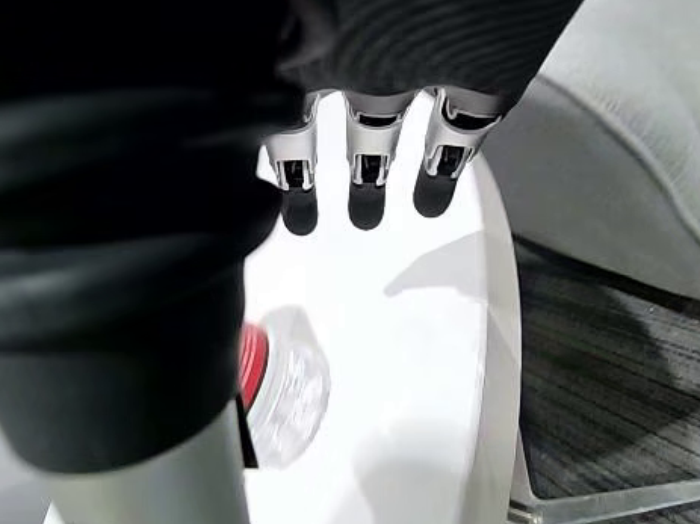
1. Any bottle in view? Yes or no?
Yes.
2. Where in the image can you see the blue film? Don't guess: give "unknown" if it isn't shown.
unknown
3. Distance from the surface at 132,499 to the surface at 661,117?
0.387 m.
